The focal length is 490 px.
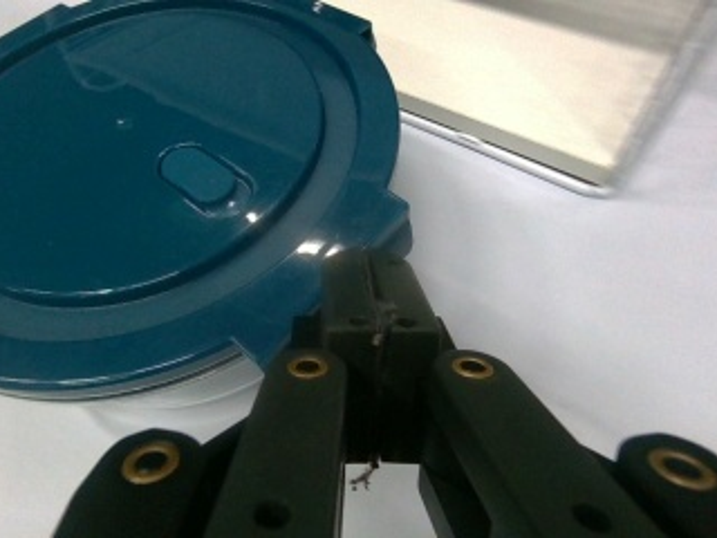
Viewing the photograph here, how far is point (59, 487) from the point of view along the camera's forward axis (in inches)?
5.59

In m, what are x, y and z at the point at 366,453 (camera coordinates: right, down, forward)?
(0.001, 0.030, 0.079)

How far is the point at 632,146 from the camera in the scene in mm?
195

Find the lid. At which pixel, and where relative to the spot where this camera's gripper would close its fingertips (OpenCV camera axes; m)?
[131,189], offset (-0.050, -0.025, -0.006)

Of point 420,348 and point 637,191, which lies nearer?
point 420,348

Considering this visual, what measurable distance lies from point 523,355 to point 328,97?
0.10 m

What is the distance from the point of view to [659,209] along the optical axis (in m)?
0.20

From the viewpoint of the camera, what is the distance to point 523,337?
0.17 meters

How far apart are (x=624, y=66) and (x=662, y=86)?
0.02m

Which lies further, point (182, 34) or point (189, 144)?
point (182, 34)

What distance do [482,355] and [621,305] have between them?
0.12 metres

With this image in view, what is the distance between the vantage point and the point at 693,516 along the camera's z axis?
5.2 cm

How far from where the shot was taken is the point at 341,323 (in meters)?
0.07

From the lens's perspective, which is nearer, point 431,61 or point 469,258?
point 469,258

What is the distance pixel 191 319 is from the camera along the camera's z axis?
0.295ft

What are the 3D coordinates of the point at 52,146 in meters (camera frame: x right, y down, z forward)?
(-0.079, -0.032, 0.118)

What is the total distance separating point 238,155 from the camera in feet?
0.38

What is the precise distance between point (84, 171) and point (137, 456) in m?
0.08
